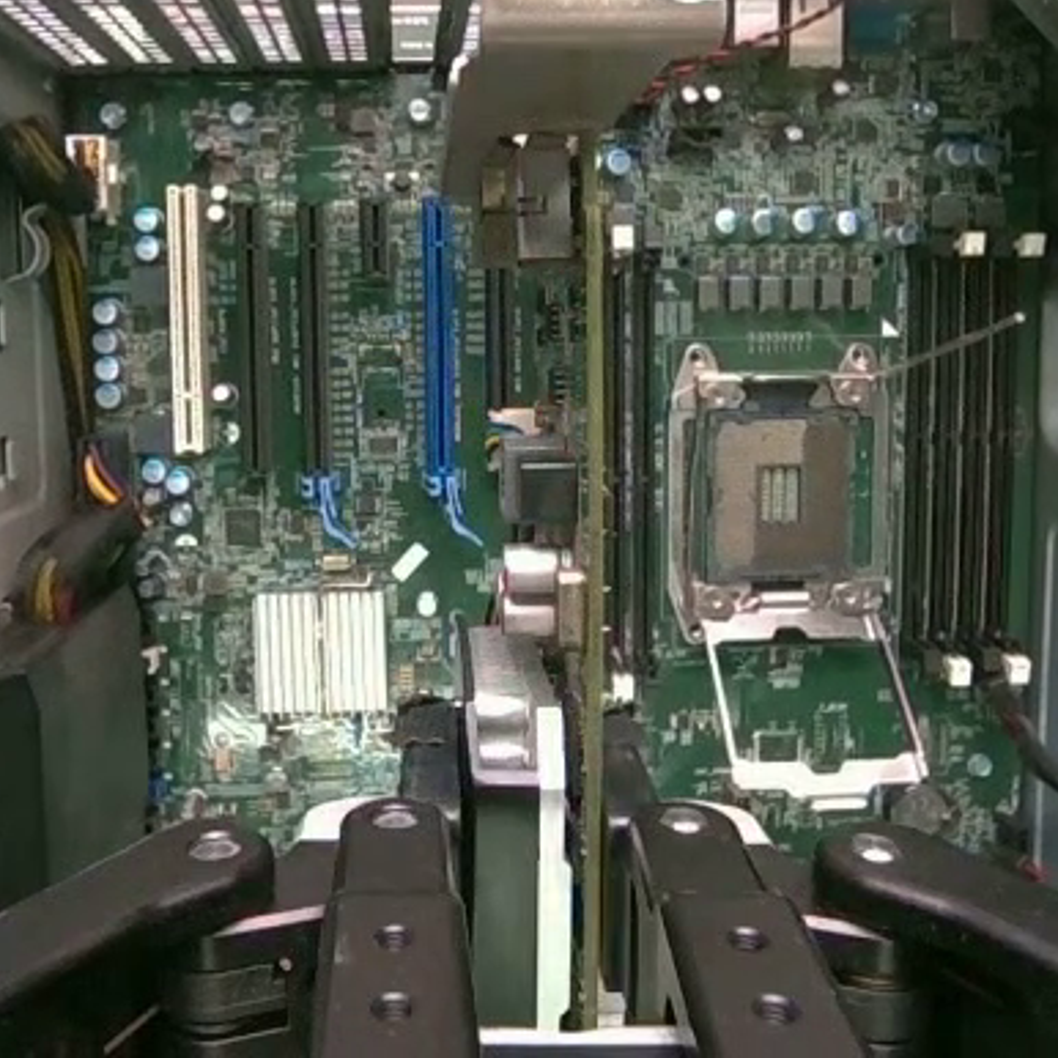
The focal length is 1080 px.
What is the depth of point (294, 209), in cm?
35.8
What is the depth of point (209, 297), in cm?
35.8
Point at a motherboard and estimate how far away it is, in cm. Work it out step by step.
Pixel: (341, 385)
Edge pixels: (97, 426), (1031, 426)
Span in pixels = 1031 - 97 = 934 px
Real span ≈ 31.9 cm
Depth = focal length * real span / span in pixels = 1080 * 31.9 / 934 = 36.9 cm
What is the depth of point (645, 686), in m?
0.371
